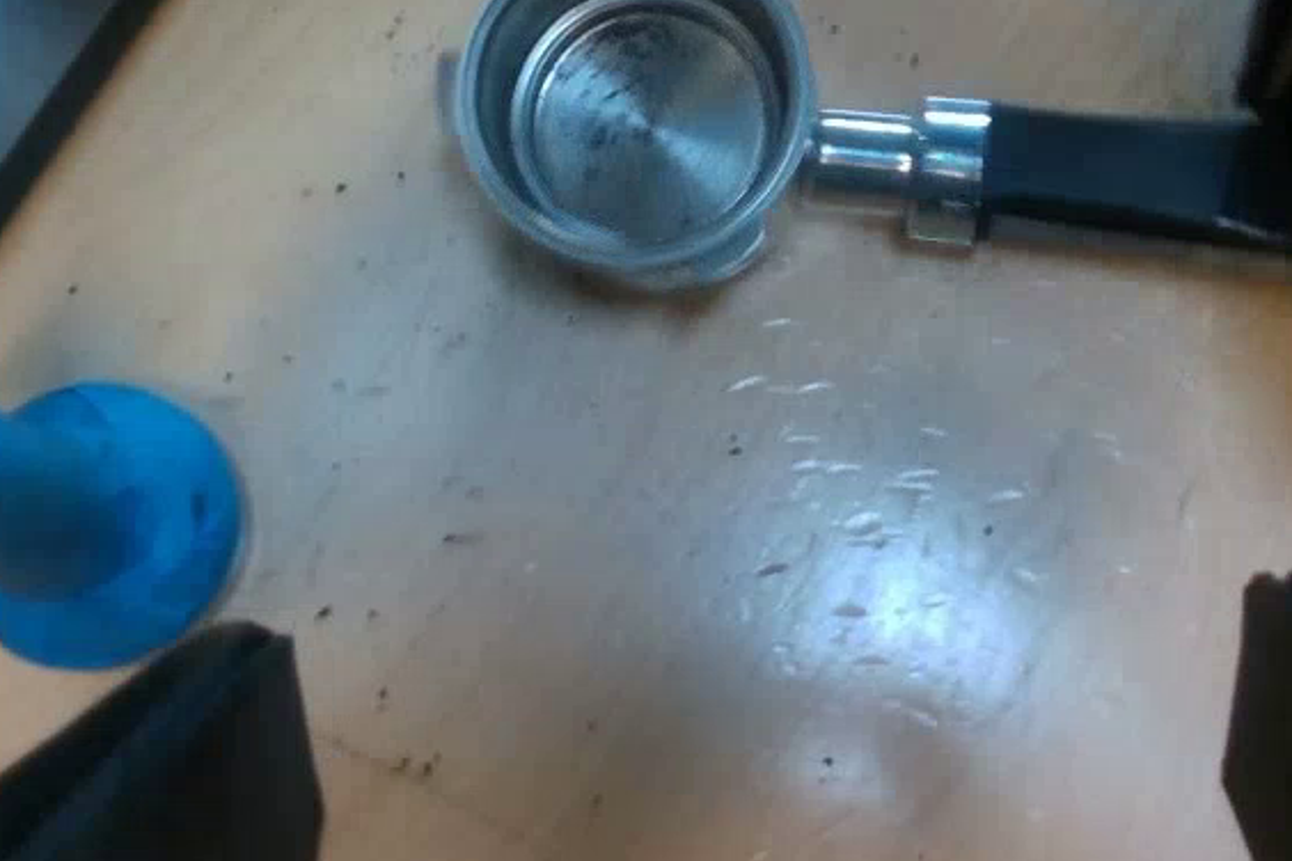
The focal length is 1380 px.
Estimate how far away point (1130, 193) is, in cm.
24.8
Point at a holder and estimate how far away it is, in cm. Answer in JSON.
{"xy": [631, 104], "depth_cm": 26.8}
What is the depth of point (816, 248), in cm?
26.3
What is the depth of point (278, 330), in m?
0.26
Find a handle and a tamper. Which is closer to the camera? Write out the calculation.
Handle: pixel (1112, 172), depth: about 24.8 cm
Tamper: pixel (90, 527), depth: about 21.7 cm
Compare the depths: 21.7 < 24.8
Closer: tamper
